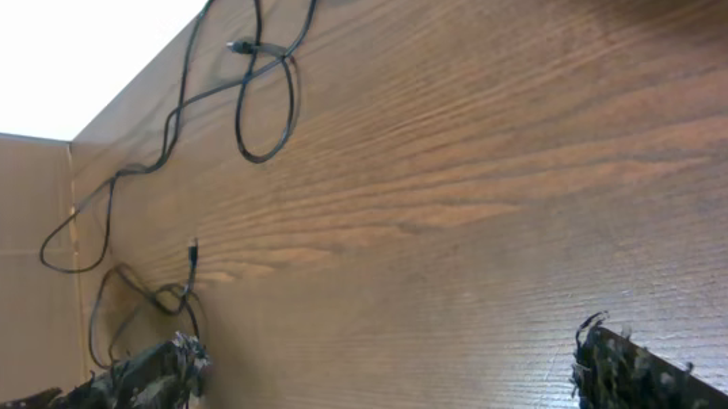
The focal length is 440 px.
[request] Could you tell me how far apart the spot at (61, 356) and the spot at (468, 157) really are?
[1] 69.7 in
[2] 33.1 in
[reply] [2] 33.1 in
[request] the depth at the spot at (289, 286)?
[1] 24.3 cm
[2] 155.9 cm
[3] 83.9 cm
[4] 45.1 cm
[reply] [4] 45.1 cm
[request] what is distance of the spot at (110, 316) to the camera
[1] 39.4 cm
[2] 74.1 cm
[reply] [2] 74.1 cm
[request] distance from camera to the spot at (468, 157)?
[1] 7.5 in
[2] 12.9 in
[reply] [2] 12.9 in
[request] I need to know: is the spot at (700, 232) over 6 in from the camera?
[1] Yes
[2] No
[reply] [1] Yes
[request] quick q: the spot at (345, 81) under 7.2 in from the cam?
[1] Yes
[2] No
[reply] [2] No
